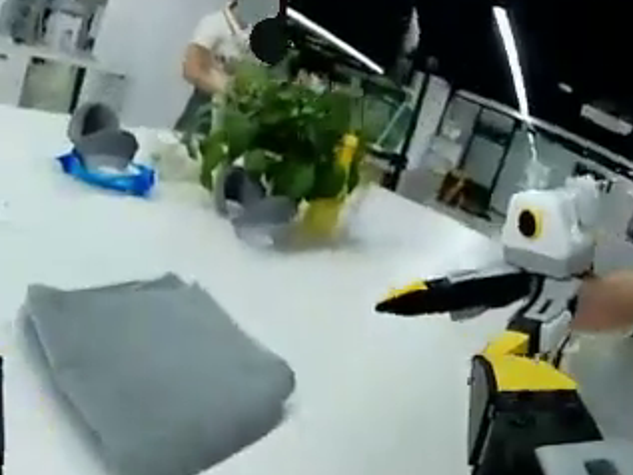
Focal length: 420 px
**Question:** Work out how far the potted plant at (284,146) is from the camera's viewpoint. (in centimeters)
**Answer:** 75.4 cm

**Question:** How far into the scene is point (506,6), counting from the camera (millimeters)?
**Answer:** 3603 mm

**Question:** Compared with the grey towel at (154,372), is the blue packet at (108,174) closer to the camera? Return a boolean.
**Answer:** false

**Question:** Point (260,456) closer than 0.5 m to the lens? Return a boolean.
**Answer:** true

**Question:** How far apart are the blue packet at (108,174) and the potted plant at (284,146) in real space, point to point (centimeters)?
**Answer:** 31.7 cm

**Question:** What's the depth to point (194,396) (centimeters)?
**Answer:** 32.1 cm

